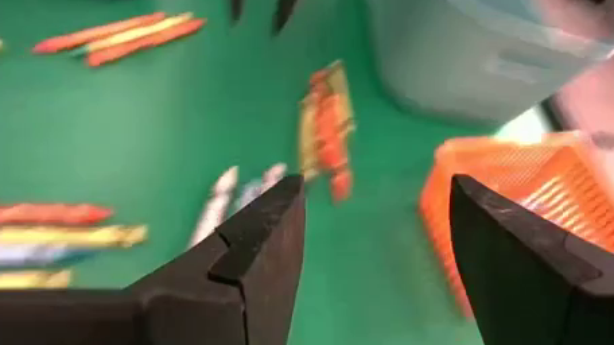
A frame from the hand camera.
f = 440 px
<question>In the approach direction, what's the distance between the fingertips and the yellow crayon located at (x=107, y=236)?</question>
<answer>~9.6 centimeters</answer>
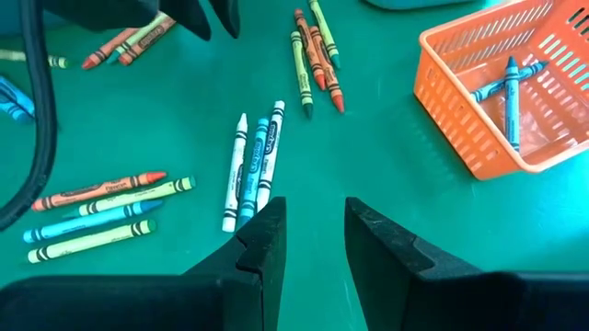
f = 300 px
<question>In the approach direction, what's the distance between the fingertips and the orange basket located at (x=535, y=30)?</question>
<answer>~18.0 centimeters</answer>
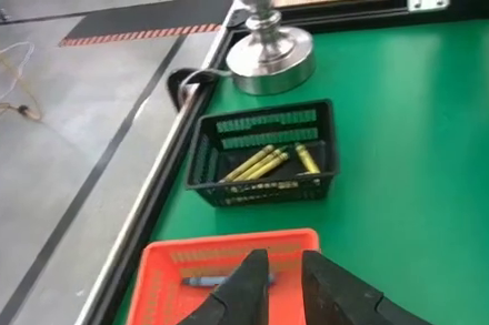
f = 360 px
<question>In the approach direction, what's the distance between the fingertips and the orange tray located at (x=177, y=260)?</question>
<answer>~19.7 centimeters</answer>
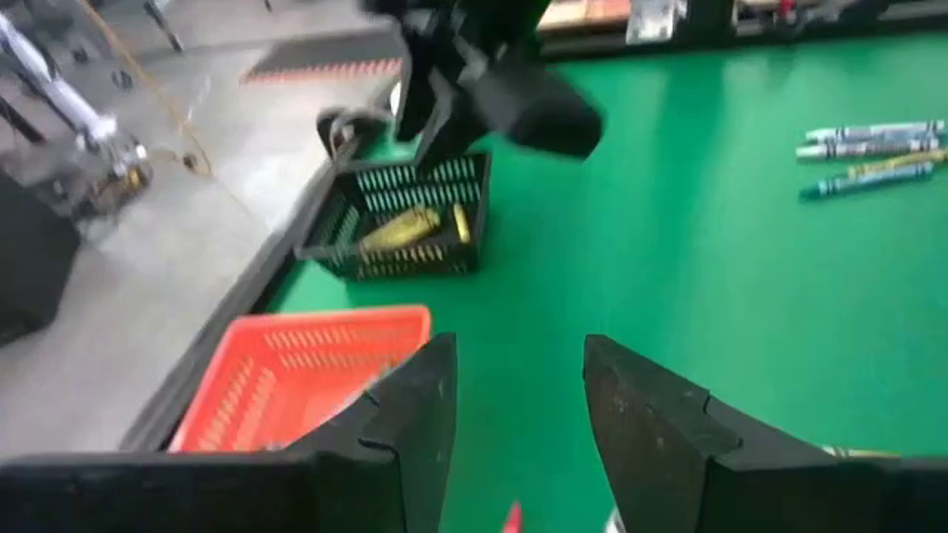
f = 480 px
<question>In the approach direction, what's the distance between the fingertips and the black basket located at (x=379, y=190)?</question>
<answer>~36.1 centimeters</answer>
